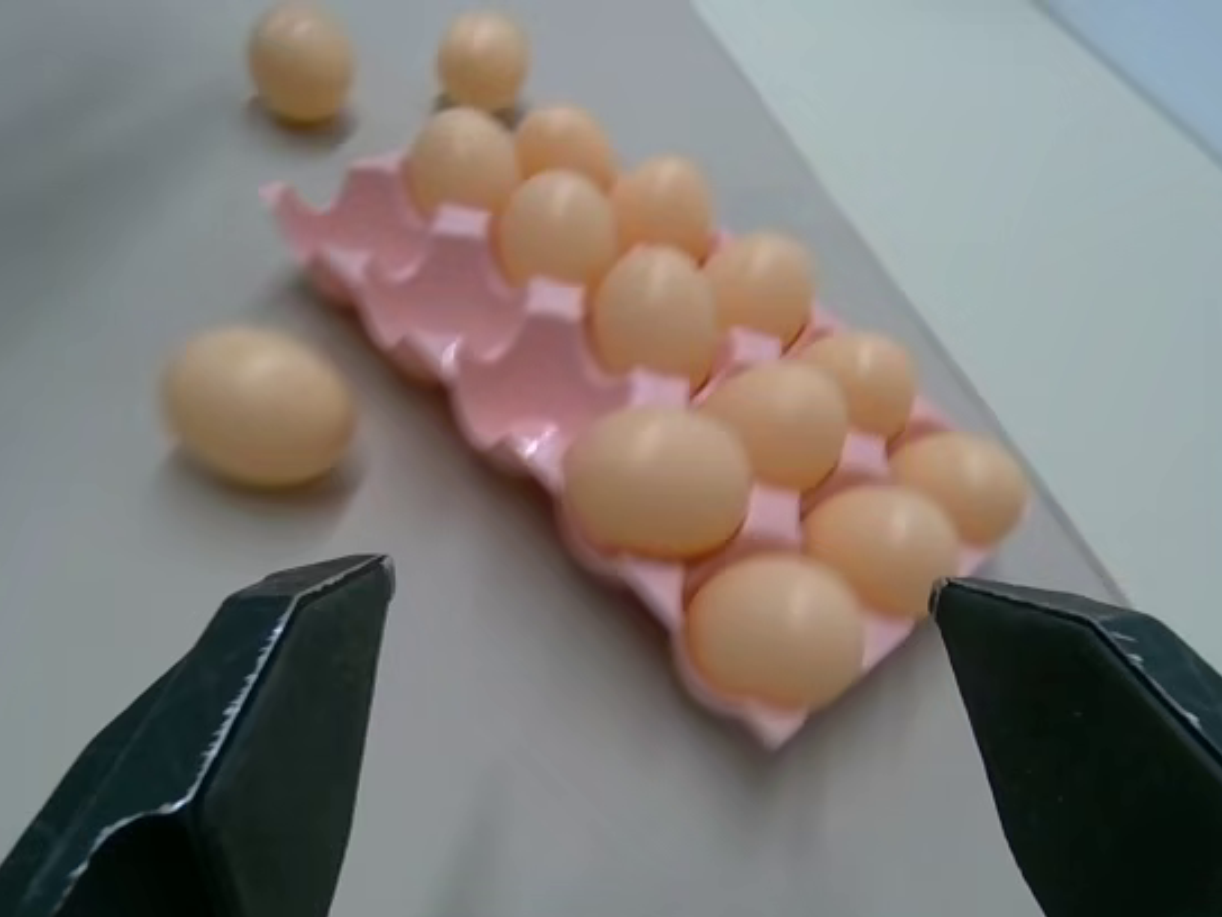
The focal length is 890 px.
Input: Tell me how far into the scene the tan-orange egg at pixel (654, 477) sits, measured from the camera. Round it. Tell me briefly.
Output: It's 21 centimetres away.
Input: With the gripper opened to 2 centimetres, will the tan-orange egg at pixel (654, 477) fit between the fingers? Answer yes or no.
Output: no
